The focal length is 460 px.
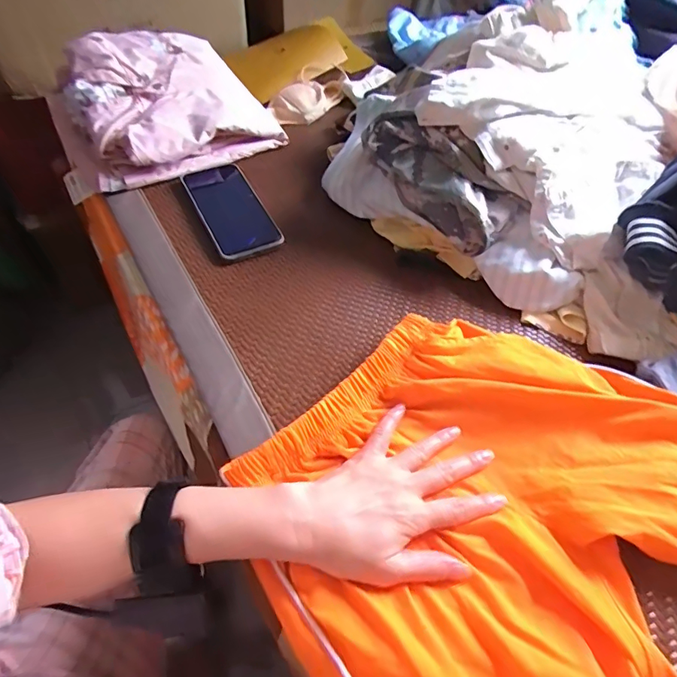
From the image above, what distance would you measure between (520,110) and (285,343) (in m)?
0.344

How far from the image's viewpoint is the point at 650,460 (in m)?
0.372

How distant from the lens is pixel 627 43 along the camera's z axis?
0.661 m

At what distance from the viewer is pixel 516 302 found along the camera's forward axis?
19.80 inches

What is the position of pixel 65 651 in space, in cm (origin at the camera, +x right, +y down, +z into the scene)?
(-25.9, 29.7, 44.1)

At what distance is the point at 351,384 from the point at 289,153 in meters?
0.400

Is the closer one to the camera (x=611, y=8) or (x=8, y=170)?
(x=611, y=8)

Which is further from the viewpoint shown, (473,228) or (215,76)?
(215,76)

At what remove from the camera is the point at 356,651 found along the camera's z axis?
0.307 m

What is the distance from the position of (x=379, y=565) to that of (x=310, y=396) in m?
0.161

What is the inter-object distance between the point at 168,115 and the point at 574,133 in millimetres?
481

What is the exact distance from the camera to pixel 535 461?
396 mm

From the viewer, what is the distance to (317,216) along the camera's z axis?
608 mm

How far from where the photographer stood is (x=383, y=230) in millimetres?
569

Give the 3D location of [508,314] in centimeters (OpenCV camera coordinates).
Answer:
(18.6, -2.6, 50.9)

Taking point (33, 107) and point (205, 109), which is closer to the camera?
point (205, 109)

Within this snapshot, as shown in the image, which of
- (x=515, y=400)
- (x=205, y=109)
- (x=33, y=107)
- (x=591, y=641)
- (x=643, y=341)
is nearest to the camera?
(x=591, y=641)

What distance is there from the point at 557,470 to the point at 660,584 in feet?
0.345

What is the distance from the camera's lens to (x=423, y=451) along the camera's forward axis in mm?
391

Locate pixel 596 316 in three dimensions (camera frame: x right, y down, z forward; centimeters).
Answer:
(26.9, -2.3, 48.5)

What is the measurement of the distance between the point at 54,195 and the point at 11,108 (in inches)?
6.23

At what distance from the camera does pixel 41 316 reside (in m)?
1.034

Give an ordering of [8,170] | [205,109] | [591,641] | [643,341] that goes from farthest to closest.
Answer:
1. [8,170]
2. [205,109]
3. [643,341]
4. [591,641]
